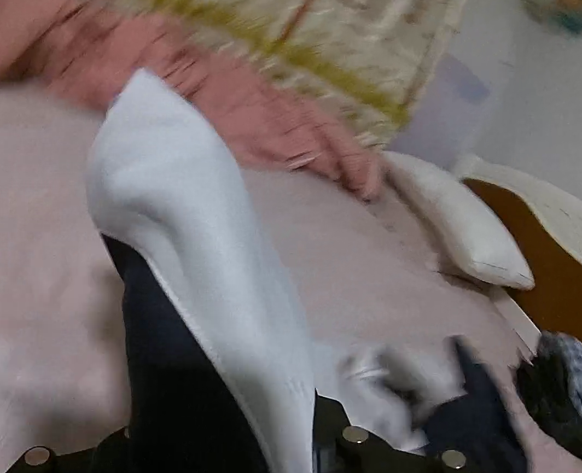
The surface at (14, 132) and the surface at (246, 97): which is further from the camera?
the surface at (246, 97)
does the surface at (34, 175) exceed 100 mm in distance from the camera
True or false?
true
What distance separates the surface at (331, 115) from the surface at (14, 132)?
about 1008 mm
